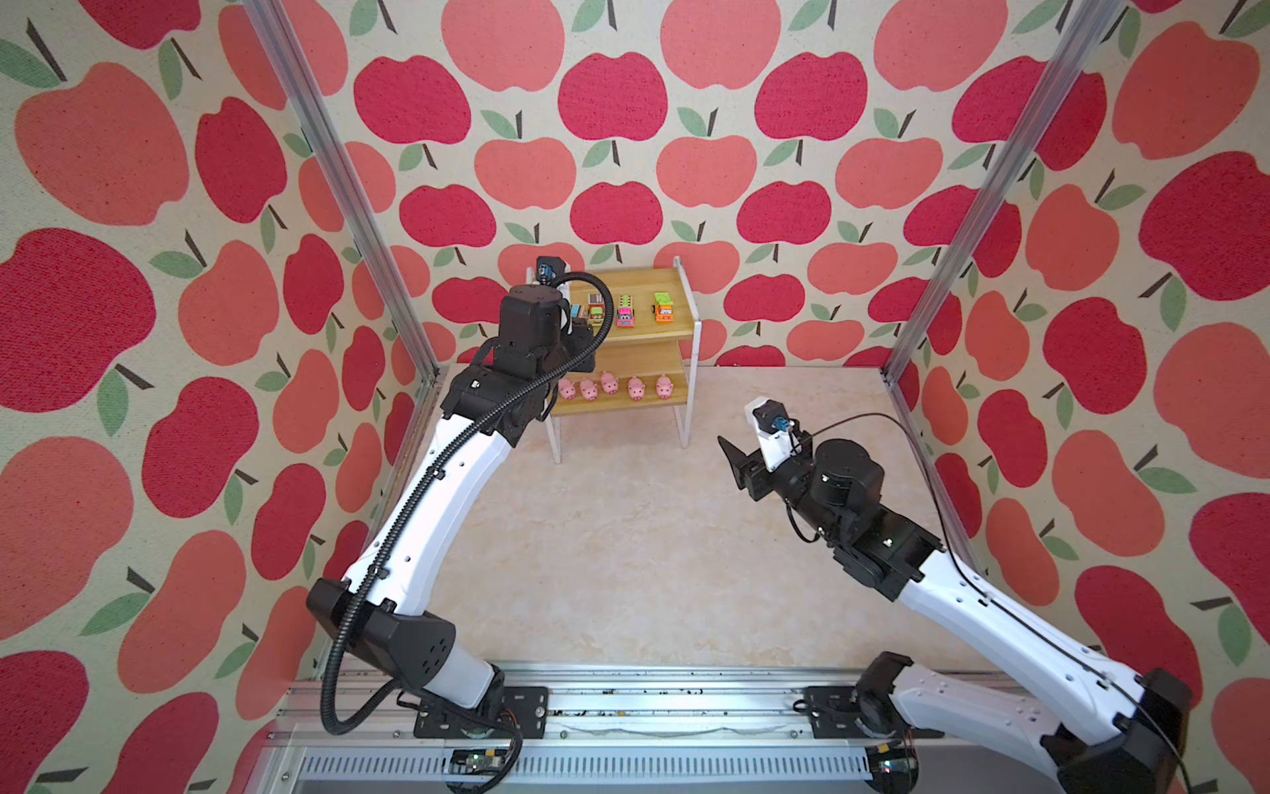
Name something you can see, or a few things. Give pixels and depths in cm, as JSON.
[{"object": "green orange toy truck", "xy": [663, 309], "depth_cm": 83.4}]
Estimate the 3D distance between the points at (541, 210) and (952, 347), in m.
0.91
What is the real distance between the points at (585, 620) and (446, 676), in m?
0.33
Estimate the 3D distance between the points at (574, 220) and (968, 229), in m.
0.78
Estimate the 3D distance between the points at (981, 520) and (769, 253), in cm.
68.5
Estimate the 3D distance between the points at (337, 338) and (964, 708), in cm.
109.9
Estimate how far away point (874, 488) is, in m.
0.51
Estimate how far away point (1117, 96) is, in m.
0.69
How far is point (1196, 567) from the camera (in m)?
0.58
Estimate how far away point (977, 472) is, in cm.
96.1
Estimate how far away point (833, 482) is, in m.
0.52
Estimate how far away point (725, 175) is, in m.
0.92
